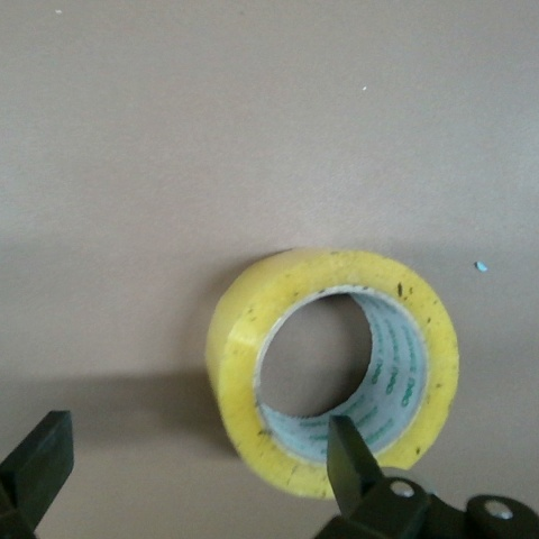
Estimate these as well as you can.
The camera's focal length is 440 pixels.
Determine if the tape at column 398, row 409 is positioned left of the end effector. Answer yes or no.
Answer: no
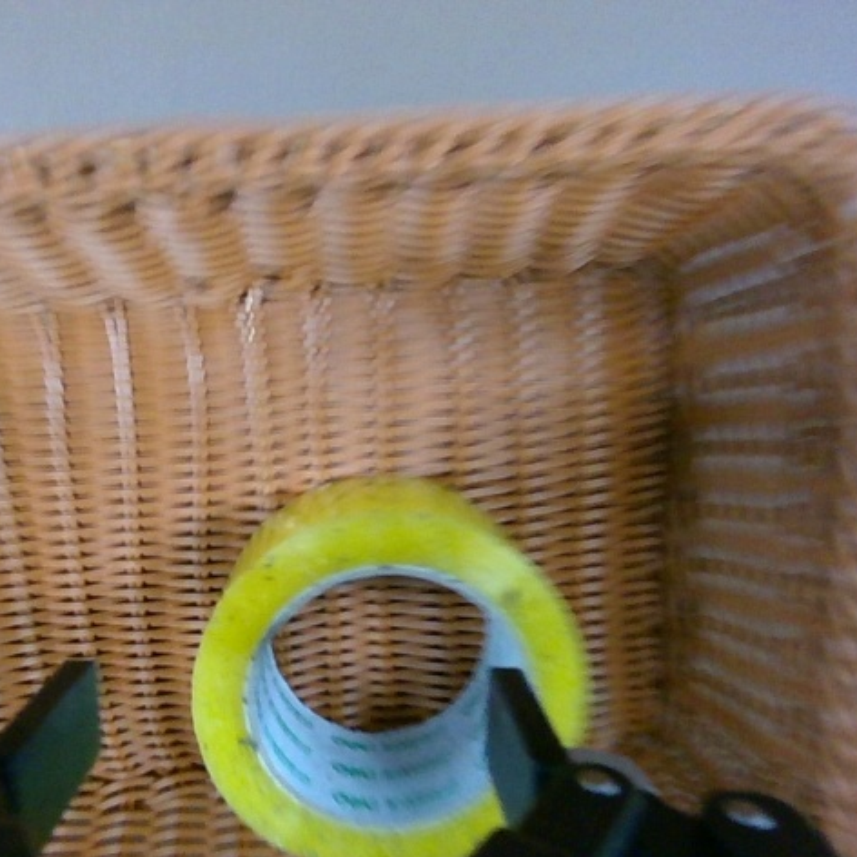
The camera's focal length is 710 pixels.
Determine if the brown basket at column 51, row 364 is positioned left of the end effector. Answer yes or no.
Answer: yes
